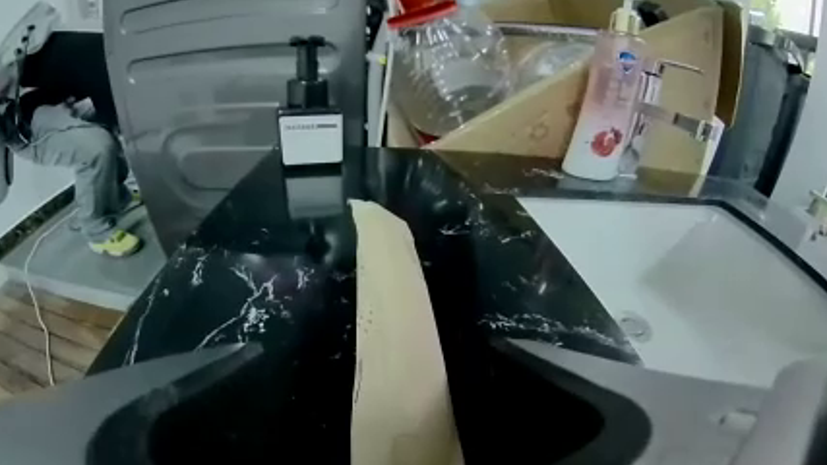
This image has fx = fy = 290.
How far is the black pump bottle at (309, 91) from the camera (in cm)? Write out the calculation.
Actual size ≈ 13.8 cm
Edges: (309, 35), (309, 165)
Size in the image = 165 - 35 = 130 px
Distance from the camera = focal length × actual size / size in the image = 290 × 13.8 / 130 = 30.8 cm
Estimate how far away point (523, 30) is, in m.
0.588
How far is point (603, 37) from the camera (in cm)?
28.8
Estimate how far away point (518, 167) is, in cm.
38.0
